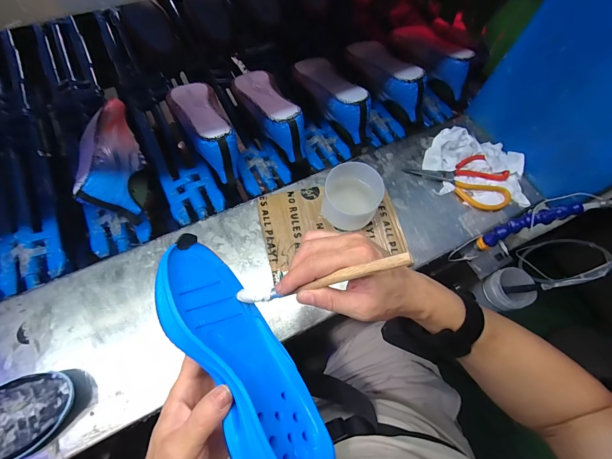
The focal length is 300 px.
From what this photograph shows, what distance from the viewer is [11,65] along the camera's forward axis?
27.52 inches

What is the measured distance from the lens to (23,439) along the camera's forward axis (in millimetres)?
364

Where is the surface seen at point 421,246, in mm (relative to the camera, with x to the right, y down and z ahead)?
(201, 30, 521)

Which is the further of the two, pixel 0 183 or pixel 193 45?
pixel 193 45

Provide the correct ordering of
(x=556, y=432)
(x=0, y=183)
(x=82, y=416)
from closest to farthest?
(x=556, y=432)
(x=82, y=416)
(x=0, y=183)

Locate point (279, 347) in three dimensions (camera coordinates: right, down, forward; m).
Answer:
(-0.026, 0.117, 0.297)

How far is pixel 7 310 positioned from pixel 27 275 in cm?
7.0

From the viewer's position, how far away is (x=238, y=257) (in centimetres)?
48.9

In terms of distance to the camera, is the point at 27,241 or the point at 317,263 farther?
the point at 27,241

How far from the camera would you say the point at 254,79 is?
0.63 meters

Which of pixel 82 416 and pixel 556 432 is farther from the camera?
pixel 82 416

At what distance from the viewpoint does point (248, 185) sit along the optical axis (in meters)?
0.59

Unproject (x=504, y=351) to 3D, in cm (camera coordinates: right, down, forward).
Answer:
(19.2, 11.8, 28.9)

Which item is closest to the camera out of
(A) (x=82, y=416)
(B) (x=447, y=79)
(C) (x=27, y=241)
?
(A) (x=82, y=416)

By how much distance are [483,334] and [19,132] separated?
0.88 meters

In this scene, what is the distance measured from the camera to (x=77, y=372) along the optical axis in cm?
40.5

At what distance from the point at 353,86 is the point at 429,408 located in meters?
0.59

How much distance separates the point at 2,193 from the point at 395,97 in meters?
0.79

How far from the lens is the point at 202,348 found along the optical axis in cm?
24.7

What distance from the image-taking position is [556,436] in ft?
1.01

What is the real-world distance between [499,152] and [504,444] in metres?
0.54

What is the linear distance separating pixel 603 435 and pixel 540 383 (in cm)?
5.0

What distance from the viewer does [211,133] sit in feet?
1.66
